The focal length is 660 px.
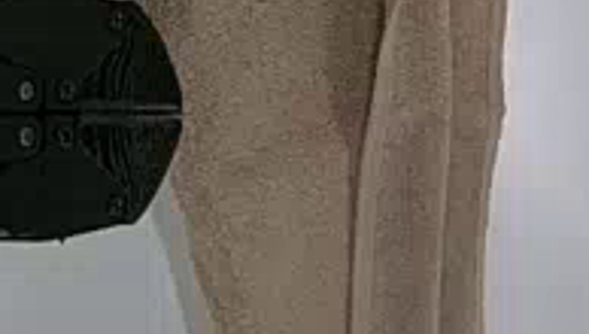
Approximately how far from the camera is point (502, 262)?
40.0 cm

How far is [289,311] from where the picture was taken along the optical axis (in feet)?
1.089

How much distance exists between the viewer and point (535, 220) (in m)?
0.393

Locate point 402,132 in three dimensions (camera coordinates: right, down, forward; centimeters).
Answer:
(5.0, -1.6, 29.9)

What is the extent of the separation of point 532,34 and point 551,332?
24.8 cm

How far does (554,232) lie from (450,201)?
0.111 metres

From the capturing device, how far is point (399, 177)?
12.27 inches

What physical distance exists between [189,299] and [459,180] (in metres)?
0.143

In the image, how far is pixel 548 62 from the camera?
329 mm

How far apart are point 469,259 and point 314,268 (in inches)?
3.84

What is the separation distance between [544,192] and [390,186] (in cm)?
12.5

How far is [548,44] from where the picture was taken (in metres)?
0.322

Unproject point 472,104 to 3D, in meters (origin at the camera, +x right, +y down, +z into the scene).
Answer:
(0.086, -0.030, 0.307)

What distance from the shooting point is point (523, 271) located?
1.354 feet

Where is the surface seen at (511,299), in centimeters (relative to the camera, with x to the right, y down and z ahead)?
(14.3, 8.7, 42.3)

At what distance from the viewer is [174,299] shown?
32.2 centimetres

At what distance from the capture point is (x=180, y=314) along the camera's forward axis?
1.077 ft

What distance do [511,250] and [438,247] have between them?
8.1 centimetres
